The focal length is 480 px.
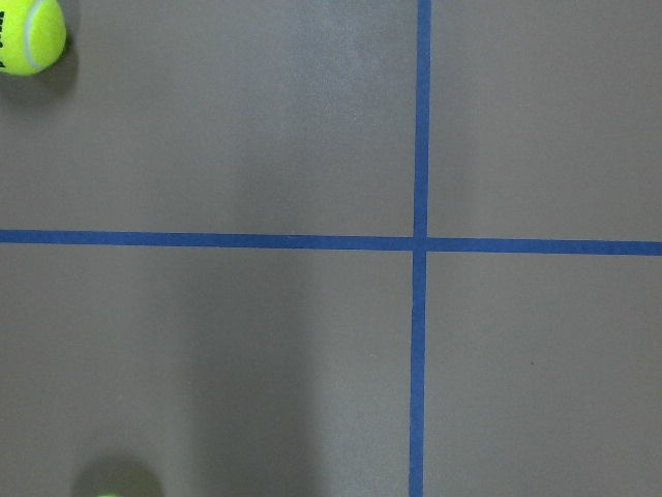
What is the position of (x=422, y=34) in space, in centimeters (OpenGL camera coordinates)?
(6.8, 15.8, -35.6)

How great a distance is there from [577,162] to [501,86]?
0.259 ft

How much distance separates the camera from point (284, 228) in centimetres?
35.4

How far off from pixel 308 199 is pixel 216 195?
0.069 metres

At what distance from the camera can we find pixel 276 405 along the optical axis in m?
0.350

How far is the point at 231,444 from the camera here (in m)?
0.350

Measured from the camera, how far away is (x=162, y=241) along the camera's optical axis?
35.6cm

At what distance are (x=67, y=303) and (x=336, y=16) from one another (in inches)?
11.61

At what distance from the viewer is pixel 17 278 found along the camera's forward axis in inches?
14.08

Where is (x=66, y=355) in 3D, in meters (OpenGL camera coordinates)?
(-0.197, -0.081, -0.355)

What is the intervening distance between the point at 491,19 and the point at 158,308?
32.8cm

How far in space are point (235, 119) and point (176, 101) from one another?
1.84 inches

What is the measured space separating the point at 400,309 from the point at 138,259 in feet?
0.651

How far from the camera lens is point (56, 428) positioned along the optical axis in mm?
353

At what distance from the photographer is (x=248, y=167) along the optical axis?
35.6 cm

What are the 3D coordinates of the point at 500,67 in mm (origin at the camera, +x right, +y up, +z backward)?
(125, 132, -353)

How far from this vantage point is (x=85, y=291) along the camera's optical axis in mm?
356

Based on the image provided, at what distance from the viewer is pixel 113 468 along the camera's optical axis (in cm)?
35.2
